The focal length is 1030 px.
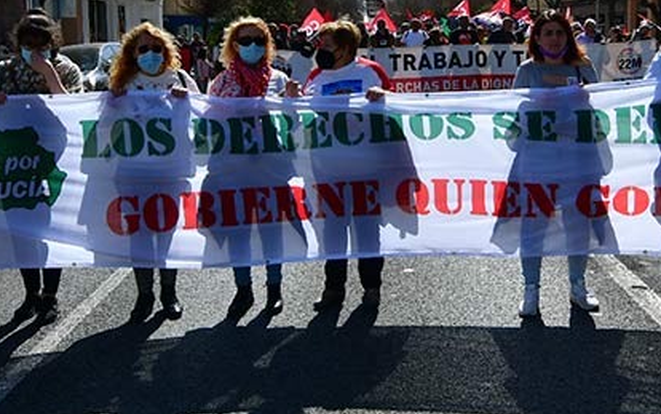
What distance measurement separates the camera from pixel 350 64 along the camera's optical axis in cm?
669

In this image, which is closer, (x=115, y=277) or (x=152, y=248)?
(x=152, y=248)

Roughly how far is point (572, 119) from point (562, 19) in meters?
0.64

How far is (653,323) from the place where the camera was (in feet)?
19.4

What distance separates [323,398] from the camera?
4.88 m

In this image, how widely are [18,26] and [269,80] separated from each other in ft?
5.17

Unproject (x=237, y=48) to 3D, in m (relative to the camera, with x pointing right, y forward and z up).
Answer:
(-0.60, 6.63, 1.02)

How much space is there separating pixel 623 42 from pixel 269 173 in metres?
16.5

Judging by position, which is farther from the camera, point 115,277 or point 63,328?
point 115,277

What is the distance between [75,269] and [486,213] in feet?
11.7

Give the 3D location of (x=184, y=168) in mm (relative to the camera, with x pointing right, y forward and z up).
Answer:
(-874, 6271, 234)

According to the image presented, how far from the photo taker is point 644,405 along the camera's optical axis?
182 inches

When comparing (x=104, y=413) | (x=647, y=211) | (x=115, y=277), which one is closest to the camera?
(x=104, y=413)

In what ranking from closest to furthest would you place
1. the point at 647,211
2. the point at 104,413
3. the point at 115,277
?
the point at 104,413 < the point at 647,211 < the point at 115,277

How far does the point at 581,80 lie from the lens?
6.31m

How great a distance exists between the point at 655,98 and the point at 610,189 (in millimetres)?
603

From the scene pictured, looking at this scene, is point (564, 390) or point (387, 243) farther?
point (387, 243)

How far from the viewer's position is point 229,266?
6146 millimetres

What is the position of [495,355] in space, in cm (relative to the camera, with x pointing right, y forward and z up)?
(87, 539, -78)

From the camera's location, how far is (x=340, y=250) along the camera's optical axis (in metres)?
6.19

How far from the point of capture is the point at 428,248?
6144 millimetres

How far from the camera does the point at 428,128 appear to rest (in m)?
6.23

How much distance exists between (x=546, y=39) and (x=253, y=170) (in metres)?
1.97
